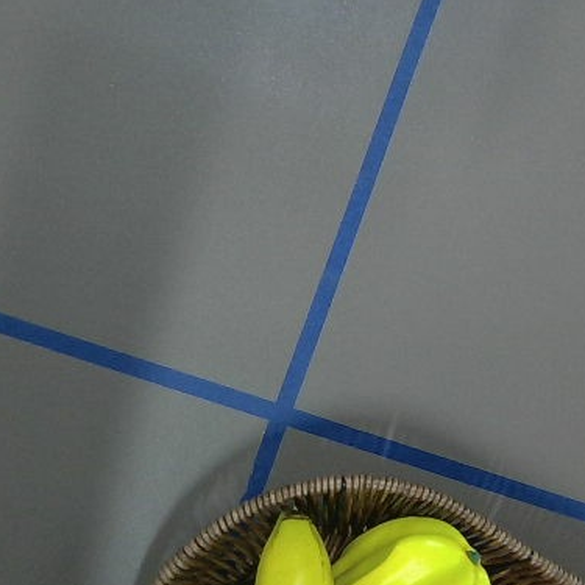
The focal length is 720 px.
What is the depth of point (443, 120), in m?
0.40
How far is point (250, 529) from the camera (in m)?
0.35
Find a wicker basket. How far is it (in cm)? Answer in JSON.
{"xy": [211, 576], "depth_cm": 36.2}
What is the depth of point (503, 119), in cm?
40.0
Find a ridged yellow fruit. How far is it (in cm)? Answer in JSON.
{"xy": [294, 577], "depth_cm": 31.4}
